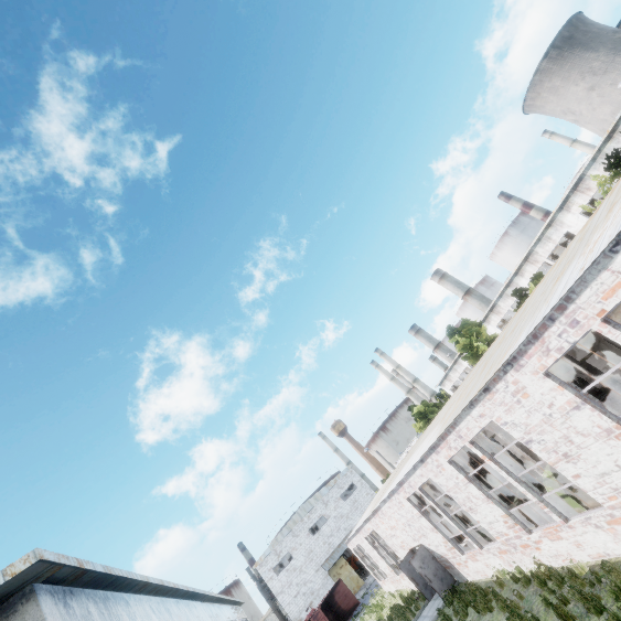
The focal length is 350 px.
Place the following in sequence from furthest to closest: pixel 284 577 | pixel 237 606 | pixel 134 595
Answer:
pixel 284 577
pixel 237 606
pixel 134 595

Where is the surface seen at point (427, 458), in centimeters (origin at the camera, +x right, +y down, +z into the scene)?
(459, 586, 1394)

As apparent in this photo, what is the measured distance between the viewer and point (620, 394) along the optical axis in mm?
16401

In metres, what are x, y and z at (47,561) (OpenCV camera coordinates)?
(-3.86, 3.71, 5.03)

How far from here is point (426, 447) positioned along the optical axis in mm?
14256

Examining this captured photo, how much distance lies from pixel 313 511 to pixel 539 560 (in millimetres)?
43713

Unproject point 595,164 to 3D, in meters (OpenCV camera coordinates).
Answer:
(25.75, -13.11, 32.87)

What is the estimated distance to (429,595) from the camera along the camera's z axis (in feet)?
63.0

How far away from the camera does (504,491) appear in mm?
22356

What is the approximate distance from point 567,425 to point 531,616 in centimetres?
629

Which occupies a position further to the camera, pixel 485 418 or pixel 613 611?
pixel 485 418

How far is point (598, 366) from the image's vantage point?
34.0ft

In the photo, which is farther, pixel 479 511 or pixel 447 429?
pixel 479 511

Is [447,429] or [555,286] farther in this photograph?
[447,429]

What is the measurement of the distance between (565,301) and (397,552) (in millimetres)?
21844

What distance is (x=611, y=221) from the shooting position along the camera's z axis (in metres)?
7.04

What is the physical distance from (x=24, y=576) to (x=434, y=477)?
13404mm

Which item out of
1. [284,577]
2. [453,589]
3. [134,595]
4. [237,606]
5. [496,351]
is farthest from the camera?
[284,577]

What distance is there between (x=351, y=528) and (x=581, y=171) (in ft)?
164

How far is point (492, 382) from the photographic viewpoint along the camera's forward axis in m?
9.53

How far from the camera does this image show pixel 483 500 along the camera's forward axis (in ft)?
41.3

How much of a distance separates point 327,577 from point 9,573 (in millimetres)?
51208

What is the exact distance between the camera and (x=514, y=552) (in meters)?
12.8
